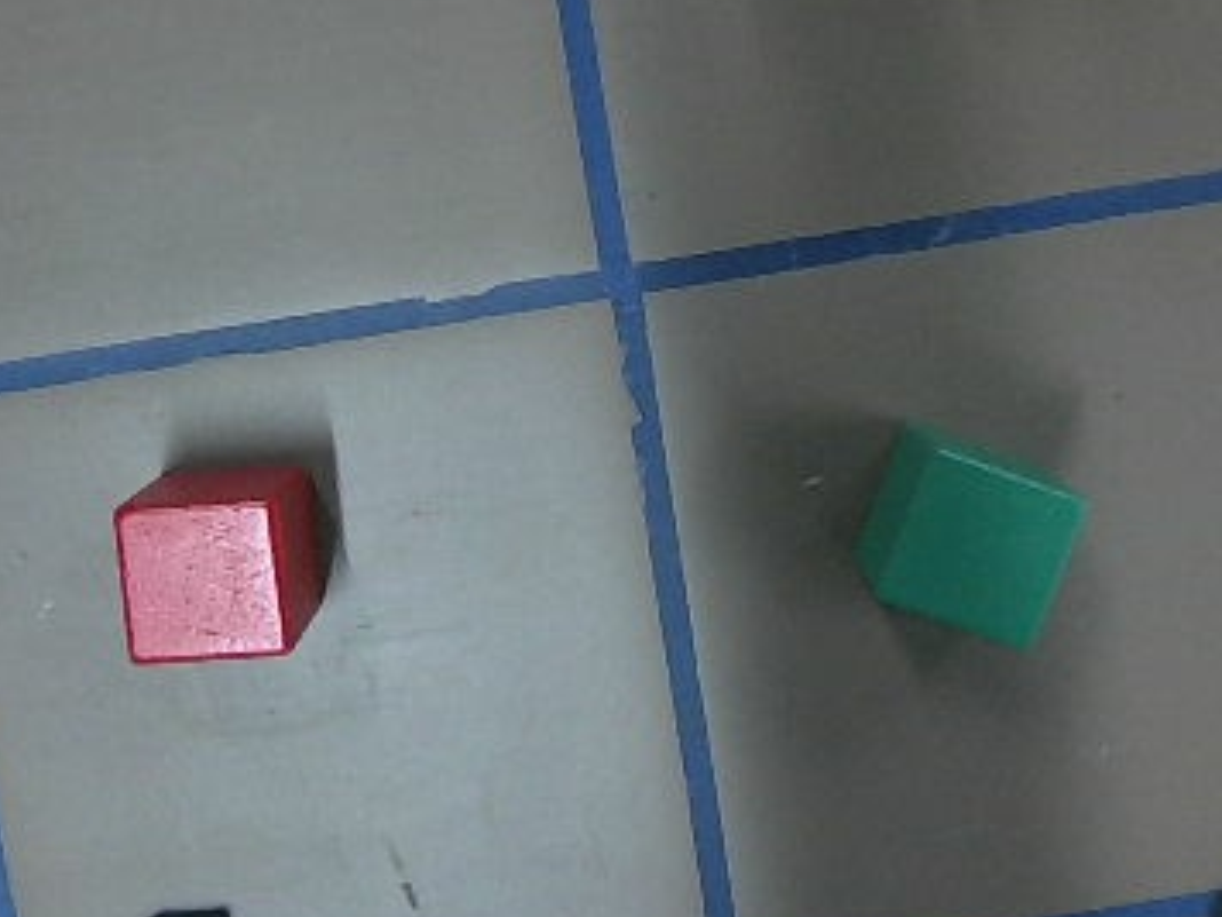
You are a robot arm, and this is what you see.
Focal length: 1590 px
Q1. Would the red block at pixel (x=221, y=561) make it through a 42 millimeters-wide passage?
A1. no

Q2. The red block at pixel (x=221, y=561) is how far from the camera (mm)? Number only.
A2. 465

